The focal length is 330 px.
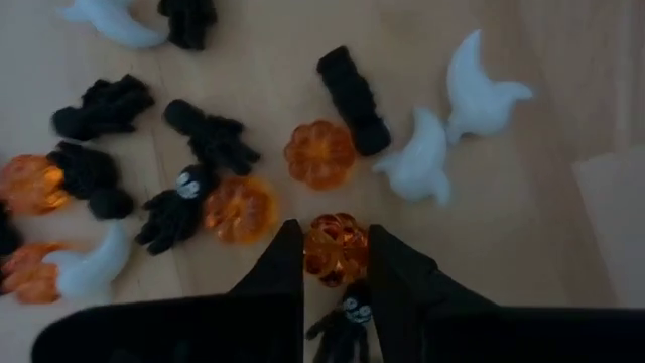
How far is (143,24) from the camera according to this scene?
125 mm

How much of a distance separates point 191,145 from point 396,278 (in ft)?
0.267

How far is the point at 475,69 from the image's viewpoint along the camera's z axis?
0.344 feet

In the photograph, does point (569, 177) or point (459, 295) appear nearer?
point (459, 295)

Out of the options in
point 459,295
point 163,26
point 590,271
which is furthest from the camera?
point 163,26

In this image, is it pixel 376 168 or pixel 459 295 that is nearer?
pixel 459 295

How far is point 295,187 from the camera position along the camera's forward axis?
0.116 meters

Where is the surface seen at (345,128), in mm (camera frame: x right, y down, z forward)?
(7, -19, 111)

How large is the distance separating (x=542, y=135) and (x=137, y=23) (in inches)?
5.88

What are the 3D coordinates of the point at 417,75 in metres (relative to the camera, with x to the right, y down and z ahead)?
(0.032, -0.038, 0.113)

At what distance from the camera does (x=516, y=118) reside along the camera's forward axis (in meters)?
0.109

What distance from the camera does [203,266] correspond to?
0.119 metres

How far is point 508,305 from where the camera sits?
4.20 inches

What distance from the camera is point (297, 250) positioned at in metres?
0.082

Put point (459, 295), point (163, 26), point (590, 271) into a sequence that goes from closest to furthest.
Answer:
1. point (459, 295)
2. point (590, 271)
3. point (163, 26)

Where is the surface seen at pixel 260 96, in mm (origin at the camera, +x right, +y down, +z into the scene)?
(-23, -32, 119)

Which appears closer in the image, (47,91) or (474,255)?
(474,255)

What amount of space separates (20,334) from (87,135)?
0.271 feet

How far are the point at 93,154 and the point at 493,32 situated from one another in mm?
148

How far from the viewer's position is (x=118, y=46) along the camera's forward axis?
12.7 cm

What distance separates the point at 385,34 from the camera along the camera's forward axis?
11.5 centimetres

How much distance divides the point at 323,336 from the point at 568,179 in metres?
0.097

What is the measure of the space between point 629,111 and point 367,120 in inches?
3.35
